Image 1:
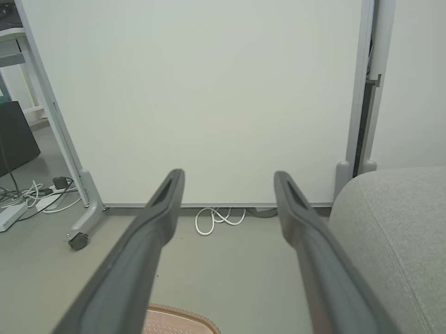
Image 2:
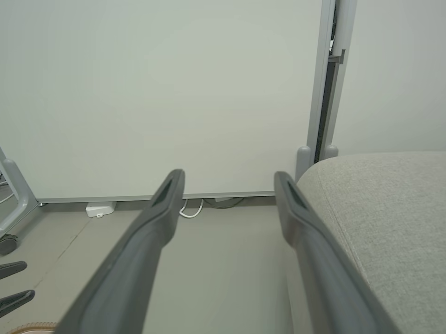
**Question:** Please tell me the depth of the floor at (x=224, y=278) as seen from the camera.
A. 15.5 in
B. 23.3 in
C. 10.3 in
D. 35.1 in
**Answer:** B. 23.3 in

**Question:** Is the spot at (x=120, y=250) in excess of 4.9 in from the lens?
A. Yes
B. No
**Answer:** B. No

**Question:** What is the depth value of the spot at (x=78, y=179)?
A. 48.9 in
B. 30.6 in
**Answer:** B. 30.6 in

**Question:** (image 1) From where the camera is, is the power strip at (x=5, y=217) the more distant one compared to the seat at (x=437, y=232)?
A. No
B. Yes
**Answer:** B. Yes

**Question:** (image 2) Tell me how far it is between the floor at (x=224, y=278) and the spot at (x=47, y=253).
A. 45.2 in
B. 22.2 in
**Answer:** B. 22.2 in

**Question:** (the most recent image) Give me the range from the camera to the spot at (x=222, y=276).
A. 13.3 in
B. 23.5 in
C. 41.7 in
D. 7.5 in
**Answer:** B. 23.5 in

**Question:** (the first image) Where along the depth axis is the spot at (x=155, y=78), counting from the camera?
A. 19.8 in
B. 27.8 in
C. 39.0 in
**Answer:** B. 27.8 in

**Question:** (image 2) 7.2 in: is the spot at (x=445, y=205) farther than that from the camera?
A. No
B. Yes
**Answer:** B. Yes

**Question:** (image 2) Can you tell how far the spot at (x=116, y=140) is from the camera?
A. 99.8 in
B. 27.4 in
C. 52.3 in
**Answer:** B. 27.4 in

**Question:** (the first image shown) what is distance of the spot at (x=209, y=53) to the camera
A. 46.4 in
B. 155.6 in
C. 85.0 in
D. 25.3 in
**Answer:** D. 25.3 in

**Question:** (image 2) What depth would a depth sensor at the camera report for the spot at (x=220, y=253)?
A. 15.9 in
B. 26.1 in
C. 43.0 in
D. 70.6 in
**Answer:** B. 26.1 in

